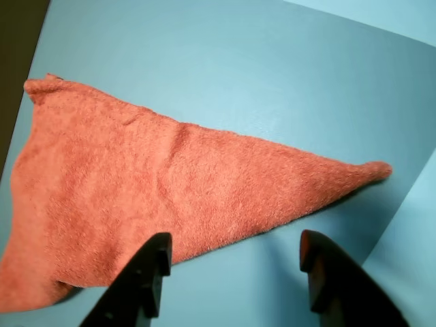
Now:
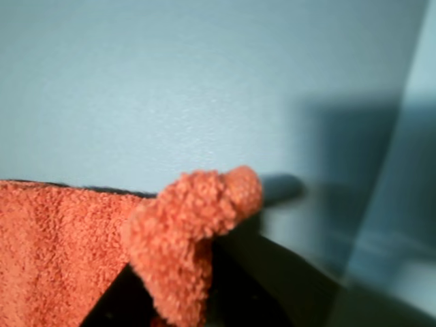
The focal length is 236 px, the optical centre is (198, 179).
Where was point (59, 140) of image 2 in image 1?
[254, 116]
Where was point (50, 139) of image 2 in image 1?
[248, 114]
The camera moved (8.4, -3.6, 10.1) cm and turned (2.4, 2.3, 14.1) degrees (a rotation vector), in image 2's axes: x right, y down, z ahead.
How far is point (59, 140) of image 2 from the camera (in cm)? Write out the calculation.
Same point in image 1: (254, 116)
Lens distortion: small
Without the rotation = (254, 116) rotated by (-2.4, -2.3, -14.1) degrees = (228, 116)
Shift in x = 228 − 59 = 169 px
Pixels from centre = 228 − 198 = 30 px
Depth = (focal length × move right − pixels from centre × move ahead) ÷ shift = (236 × 8.4 − 30 × 10.1) ÷ 169 = (1982.4 − 303) ÷ 169 = 1679.4 ÷ 169 = 9.9 cm
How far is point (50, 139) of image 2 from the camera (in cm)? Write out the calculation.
Same point in image 1: (248, 114)
Lens distortion: small
Without the rotation = (248, 114) rotated by (-2.4, -2.3, -14.1) degrees = (222, 116)
Shift in x = 222 − 50 = 172 px
Pixels from centre = 222 − 198 = 24 px
Depth = (focal length × move right − pixels from centre × move ahead) ÷ shift = (236 × 8.4 − 24 × 10.1) ÷ 172 = (1982.4 − 242.4) ÷ 172 = 1740 ÷ 172 = 10.1 cm
